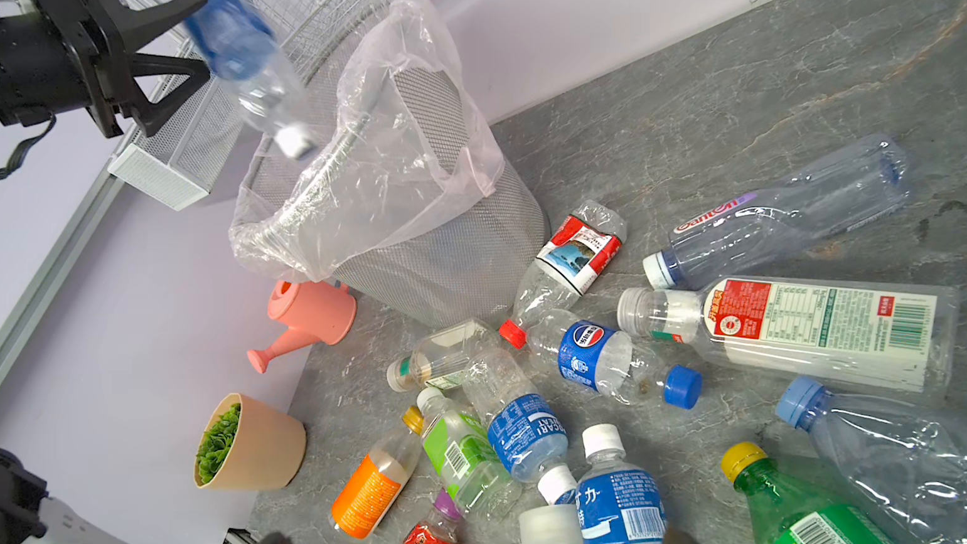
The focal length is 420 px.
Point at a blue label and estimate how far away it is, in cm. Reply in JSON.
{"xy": [622, 515], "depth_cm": 30.1}
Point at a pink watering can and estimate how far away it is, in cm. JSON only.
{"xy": [316, 309], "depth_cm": 72.7}
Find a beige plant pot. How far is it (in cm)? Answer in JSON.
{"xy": [262, 463], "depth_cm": 64.8}
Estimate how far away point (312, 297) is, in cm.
72.1
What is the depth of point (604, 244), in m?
0.436
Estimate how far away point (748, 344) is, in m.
0.295
